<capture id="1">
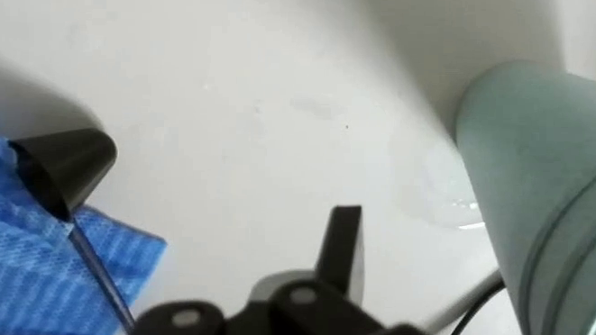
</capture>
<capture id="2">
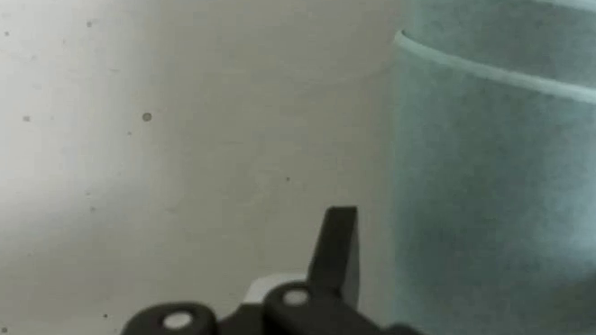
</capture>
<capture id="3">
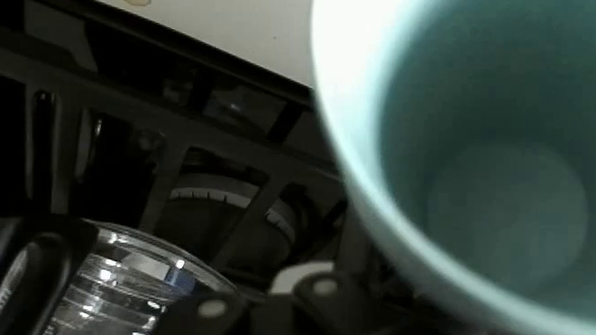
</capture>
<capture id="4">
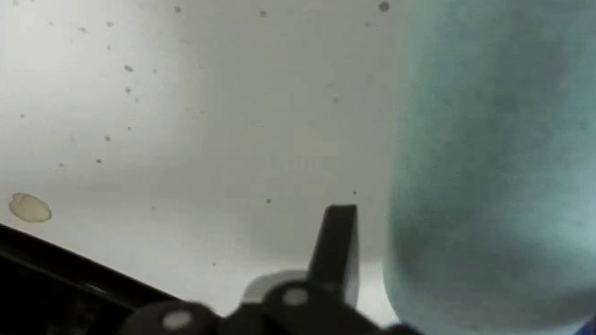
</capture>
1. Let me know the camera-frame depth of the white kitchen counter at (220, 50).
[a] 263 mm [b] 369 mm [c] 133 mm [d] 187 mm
d
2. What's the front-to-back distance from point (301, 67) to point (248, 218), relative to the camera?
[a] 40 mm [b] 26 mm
a
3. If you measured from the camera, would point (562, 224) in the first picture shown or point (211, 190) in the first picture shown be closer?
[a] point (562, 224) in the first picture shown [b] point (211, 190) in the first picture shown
a
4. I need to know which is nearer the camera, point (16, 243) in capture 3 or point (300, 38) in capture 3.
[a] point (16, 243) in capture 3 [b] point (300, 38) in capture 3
b
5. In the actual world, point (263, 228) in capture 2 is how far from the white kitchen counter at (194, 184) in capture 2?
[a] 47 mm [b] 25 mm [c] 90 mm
b
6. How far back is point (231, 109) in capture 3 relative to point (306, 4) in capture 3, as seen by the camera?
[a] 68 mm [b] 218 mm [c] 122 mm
a
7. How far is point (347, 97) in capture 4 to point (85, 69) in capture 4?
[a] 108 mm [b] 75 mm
b
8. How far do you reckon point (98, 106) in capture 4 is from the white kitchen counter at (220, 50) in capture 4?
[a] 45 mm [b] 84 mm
a
